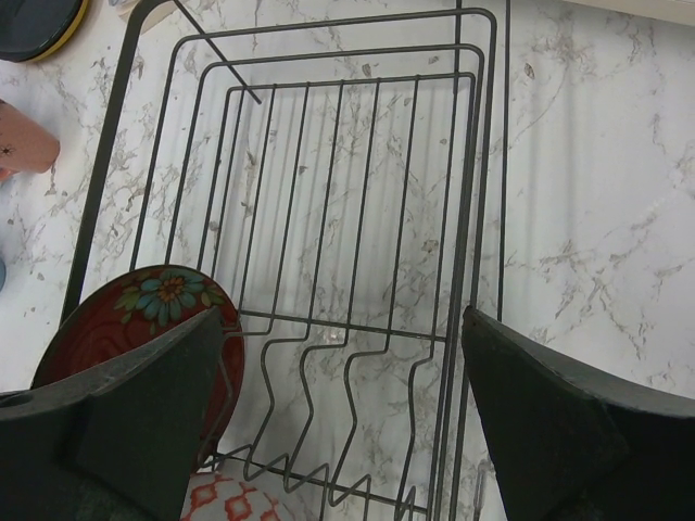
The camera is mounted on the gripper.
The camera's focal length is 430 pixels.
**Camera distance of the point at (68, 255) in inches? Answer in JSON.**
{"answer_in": 16.8}

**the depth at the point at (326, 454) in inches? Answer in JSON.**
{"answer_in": 12.3}

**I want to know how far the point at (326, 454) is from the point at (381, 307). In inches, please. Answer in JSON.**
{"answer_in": 4.6}

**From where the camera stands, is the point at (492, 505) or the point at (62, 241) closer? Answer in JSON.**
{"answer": "point at (492, 505)"}

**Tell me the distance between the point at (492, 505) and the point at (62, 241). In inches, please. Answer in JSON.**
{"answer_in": 18.0}

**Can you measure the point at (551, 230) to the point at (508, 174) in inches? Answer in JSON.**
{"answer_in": 2.0}

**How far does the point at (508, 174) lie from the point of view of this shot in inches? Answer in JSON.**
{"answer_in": 12.1}

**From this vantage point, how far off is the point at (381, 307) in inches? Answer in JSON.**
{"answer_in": 12.6}

